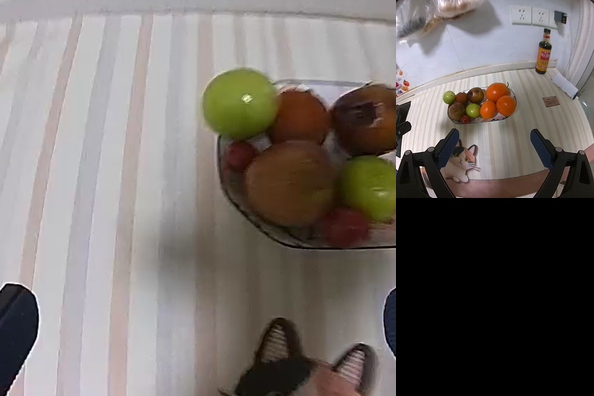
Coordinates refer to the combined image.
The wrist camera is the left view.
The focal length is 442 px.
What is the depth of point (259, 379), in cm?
29.0
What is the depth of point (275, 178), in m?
0.301
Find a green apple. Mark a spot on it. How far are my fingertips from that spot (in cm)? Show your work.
Where the fingertips would meet: at (206, 275), depth: about 13.1 cm
Green apple: at (238, 102), depth: about 31.7 cm
Forward = object depth - fingertip depth = 31.7 - 13.1 = 18.6 cm
Right of the fingertips: about 2.3 cm
Down from the fingertips: about -7.7 cm
Straight-line distance = sqrt(forward^2 + right^2 + down^2) = sqrt(18.6^2 + 2.3^2 + (-7.7)^2) = 20.3 cm
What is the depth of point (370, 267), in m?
0.332
